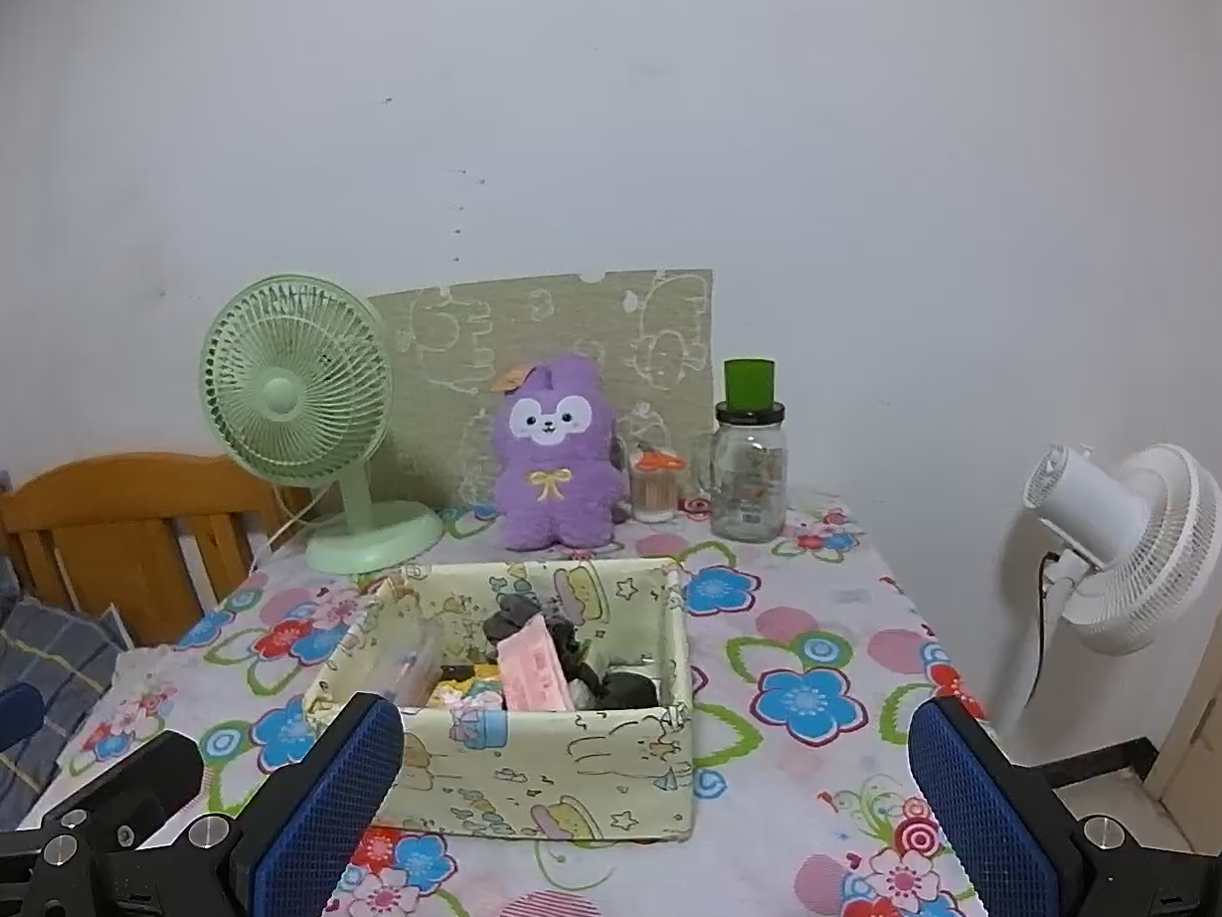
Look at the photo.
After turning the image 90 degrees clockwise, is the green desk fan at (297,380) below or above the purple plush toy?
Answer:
above
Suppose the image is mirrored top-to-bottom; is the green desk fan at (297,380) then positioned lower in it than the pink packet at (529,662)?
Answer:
yes
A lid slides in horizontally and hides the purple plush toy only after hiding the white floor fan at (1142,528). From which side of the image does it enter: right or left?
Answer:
right
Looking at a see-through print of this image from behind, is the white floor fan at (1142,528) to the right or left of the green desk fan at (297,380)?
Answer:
left
